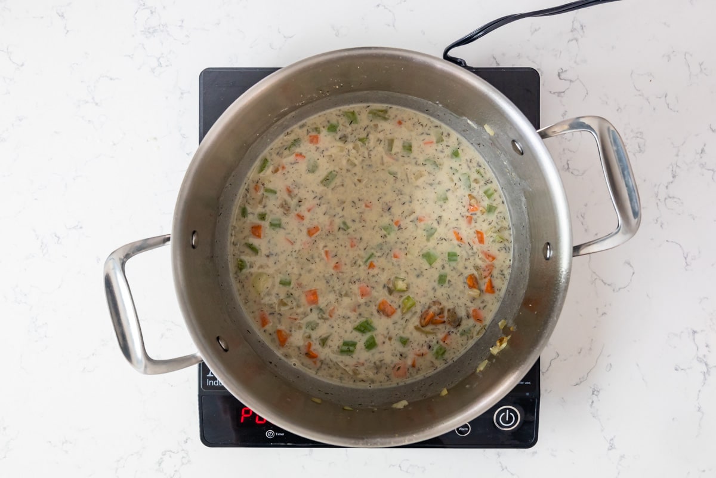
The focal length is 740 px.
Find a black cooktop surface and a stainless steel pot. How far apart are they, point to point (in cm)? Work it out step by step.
Black cooktop surface: at (258, 429), depth: about 59.5 cm
Stainless steel pot: at (516, 306), depth: about 60.8 cm
Difference in the image plane: about 23.3 cm
Depth difference = 60.8 - 59.5 = 1.3 cm
Total distance = sqrt(difference in the image plane^2 + depth difference^2) = sqrt(23.3^2 + 1.3^2) = 23.3 cm
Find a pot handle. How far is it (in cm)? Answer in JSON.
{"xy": [613, 179], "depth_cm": 51.0}
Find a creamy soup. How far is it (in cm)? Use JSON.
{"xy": [371, 245], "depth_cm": 61.6}
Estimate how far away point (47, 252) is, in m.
0.62
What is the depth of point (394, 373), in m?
0.62
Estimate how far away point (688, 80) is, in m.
0.62
